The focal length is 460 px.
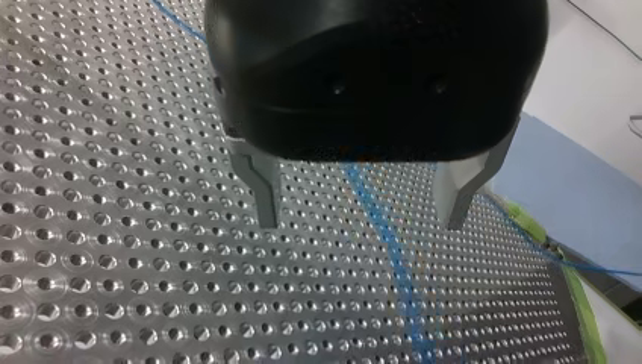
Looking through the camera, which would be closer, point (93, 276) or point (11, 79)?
point (93, 276)

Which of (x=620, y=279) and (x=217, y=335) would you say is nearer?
(x=217, y=335)

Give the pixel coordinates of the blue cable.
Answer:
(394,251)

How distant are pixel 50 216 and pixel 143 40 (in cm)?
22.2

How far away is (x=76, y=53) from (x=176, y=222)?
15.6 cm

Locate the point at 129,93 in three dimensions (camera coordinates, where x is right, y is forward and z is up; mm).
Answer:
(-145, 341, 76)

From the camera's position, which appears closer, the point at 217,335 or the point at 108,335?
the point at 108,335

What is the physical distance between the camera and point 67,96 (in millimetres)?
300

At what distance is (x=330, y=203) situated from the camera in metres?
0.41

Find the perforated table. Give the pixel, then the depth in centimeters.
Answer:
(114, 228), 25.2 centimeters

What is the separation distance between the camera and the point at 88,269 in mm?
227

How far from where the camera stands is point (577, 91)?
1.30 metres

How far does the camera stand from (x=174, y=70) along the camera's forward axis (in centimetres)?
40.1

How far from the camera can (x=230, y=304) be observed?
266mm

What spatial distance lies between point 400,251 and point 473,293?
0.10 m

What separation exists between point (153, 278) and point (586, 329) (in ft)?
1.87

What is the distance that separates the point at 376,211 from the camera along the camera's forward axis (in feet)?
1.48

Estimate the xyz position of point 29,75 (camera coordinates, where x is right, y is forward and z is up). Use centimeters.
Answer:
(-18.7, 29.0, 7.6)

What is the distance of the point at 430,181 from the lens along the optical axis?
2.021 feet
